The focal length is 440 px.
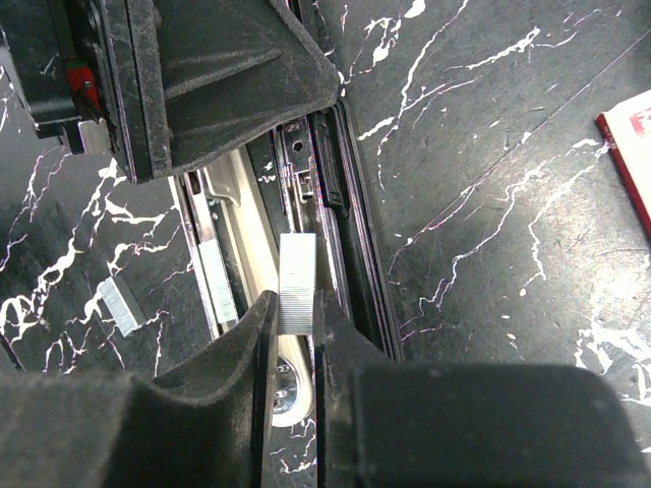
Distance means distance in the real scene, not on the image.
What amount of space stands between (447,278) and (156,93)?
12.7 cm

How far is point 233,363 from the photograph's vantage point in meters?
0.085

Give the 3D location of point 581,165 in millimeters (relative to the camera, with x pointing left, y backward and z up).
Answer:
(-93, -161, 29)

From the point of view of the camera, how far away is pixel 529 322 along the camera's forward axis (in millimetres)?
169

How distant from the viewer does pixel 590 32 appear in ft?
0.521

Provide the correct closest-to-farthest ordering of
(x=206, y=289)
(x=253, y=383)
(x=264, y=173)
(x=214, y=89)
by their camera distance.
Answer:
(x=253, y=383)
(x=214, y=89)
(x=206, y=289)
(x=264, y=173)

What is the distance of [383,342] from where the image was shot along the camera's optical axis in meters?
0.181

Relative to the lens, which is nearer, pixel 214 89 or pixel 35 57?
pixel 35 57

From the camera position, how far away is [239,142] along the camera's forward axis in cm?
13.6

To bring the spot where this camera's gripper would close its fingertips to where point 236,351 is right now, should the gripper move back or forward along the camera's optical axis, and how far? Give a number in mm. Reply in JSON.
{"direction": "back", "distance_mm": 57}

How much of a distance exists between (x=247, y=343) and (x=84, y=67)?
0.090 meters

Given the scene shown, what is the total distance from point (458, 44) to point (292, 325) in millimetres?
127

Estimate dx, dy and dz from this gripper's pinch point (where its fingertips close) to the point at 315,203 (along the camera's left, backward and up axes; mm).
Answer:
(-6, -35, 36)

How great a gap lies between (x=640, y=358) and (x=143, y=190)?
23.5 centimetres

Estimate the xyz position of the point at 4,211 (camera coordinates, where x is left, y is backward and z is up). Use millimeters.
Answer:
(206, -278, 21)

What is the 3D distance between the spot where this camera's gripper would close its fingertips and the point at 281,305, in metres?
0.006

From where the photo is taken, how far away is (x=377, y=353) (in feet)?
0.297

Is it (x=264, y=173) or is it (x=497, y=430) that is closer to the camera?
(x=497, y=430)

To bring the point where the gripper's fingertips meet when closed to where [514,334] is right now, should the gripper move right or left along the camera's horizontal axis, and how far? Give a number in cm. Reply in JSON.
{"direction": "right", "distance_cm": 8.3}

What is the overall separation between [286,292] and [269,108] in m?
0.062

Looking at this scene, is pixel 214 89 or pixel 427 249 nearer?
pixel 214 89

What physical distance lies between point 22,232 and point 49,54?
0.217 m

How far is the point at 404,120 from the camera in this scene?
7.24 inches

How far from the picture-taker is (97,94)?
12.1 centimetres

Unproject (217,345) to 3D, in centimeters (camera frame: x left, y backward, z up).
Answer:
(2.4, -9.6, -2.2)

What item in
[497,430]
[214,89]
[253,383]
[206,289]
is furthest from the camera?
[206,289]

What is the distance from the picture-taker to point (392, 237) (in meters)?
0.187
